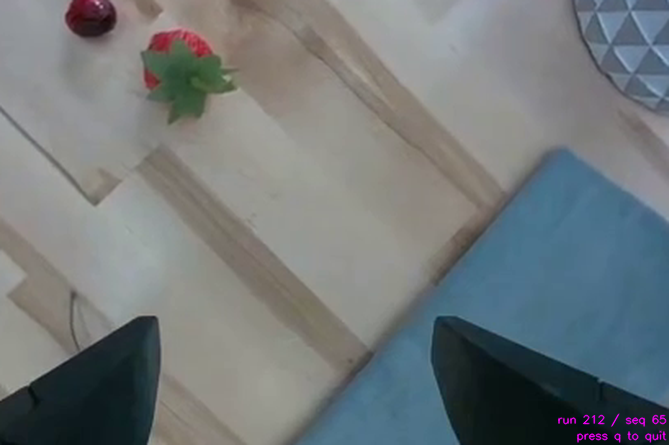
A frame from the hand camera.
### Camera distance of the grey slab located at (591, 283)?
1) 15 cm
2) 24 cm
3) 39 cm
2) 24 cm

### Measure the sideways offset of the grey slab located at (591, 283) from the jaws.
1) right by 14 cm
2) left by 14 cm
1) right by 14 cm

